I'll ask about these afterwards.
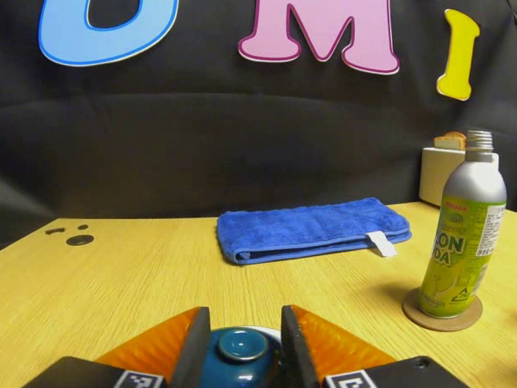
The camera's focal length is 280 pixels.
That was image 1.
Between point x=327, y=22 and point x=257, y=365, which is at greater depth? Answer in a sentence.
Comparing how far point x=327, y=22 and point x=257, y=365 are from the camera, the farther is point x=327, y=22.

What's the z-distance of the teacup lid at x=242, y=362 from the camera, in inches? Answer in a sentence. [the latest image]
From where the picture was taken, the teacup lid at x=242, y=362 is about 4.5 in away.

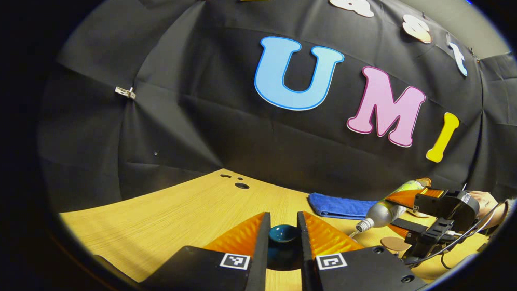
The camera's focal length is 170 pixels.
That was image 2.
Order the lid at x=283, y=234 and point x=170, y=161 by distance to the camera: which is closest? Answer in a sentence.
Of the lid at x=283, y=234 and point x=170, y=161, the shallower in depth is the lid at x=283, y=234.

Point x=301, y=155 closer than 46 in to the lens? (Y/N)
Y

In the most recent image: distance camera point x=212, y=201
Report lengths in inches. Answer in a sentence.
The camera is separated from point x=212, y=201 by 16.3 in.

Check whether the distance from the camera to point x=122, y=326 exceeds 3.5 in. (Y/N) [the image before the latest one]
Y

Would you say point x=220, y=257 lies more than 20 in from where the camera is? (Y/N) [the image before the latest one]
N

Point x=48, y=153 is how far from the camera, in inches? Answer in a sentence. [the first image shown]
The range from the camera to point x=48, y=153 is 16.6 in.

